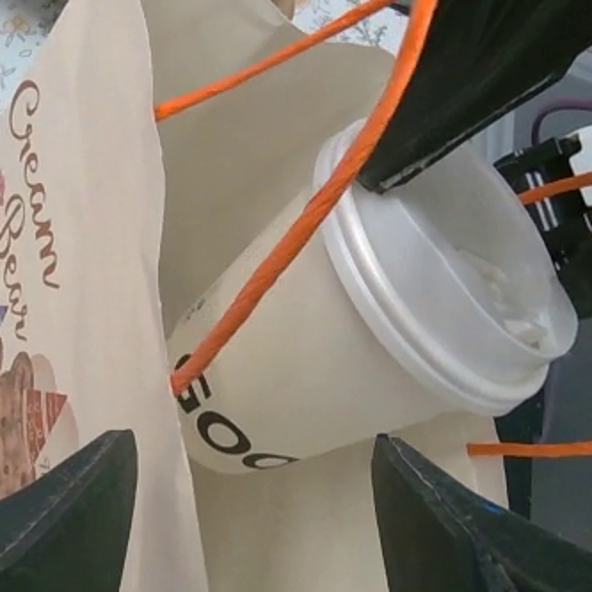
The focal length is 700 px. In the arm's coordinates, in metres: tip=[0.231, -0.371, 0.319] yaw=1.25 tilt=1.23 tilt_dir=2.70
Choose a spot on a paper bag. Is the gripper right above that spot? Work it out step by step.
Paper bag: at (70, 260)
Spot straight below the gripper: (98, 547)
Gap right in the image ≈ -0.040 m
Gap up in the image ≈ 0.059 m
Image right, in the arm's axes = (cos(yaw), sin(yaw)) = (cos(1.25), sin(1.25)) = (0.315, 0.949)
Image up, in the arm's axes = (-sin(yaw), cos(yaw)) = (-0.949, 0.315)
Move = gap right × image right + gap up × image up = -0.040 × (0.315, 0.949) + 0.059 × (-0.949, 0.315) = (-0.069, -0.019) m
Goal = tip + move = (0.231, -0.371) + (-0.069, -0.019) = (0.162, -0.390) m
Distance to move = √((-0.069)² + (-0.019)²) = 0.072 m
Lined up (within 0.02 m)? 0.072 ≥ 0.02, so no
